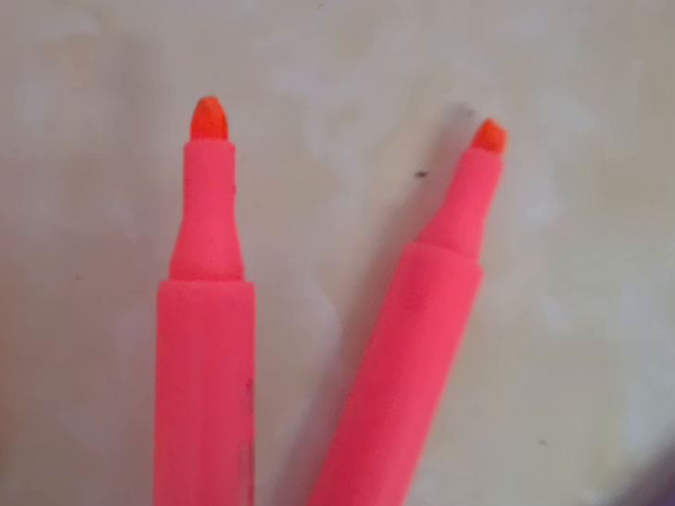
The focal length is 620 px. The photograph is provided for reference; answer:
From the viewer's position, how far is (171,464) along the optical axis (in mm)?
81

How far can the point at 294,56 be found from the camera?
124 millimetres

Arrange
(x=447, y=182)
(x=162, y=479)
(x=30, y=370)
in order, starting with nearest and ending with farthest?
(x=162, y=479) < (x=30, y=370) < (x=447, y=182)

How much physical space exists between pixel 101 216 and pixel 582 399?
0.334 feet

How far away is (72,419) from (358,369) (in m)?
0.055

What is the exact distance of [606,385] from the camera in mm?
142

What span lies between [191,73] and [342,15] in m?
0.033

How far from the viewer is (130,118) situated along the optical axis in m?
0.114

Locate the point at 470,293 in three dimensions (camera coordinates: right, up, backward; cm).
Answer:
(2.2, -0.7, -12.1)

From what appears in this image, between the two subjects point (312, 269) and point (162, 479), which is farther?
point (312, 269)

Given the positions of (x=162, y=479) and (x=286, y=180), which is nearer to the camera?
(x=162, y=479)

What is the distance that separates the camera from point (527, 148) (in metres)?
0.138

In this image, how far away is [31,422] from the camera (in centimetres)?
10.7

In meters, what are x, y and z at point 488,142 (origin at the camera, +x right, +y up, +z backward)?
(0.027, 0.020, -0.127)

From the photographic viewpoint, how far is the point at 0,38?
107 millimetres

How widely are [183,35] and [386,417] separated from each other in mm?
77

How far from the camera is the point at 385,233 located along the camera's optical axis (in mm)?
129

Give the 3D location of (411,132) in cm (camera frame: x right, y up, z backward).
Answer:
(1.3, 2.3, -13.1)

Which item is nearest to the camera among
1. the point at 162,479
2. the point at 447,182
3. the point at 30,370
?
the point at 162,479

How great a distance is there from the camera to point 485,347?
13.4 centimetres

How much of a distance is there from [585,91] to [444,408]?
0.223 ft

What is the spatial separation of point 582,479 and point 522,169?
0.194 ft
